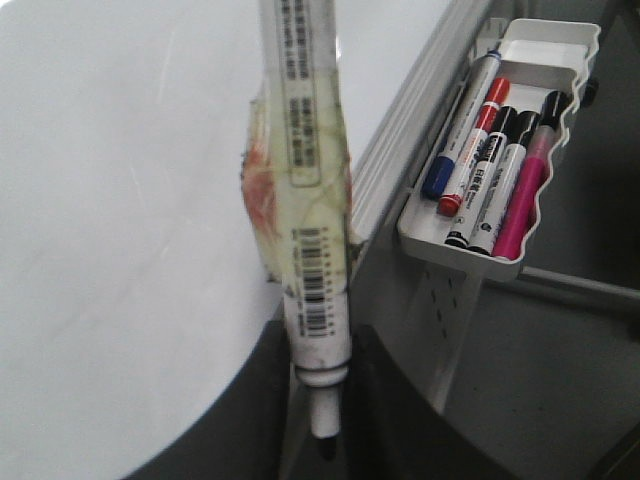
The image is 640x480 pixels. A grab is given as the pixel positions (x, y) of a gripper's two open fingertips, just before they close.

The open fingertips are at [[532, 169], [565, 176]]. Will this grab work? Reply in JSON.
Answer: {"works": true}

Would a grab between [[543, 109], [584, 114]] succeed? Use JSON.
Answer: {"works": false, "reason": "off_balance"}

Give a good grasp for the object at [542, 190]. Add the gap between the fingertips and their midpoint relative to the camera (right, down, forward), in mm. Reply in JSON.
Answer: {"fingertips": [[529, 163], [569, 171]], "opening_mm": 27, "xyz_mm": [169, -39, 366]}

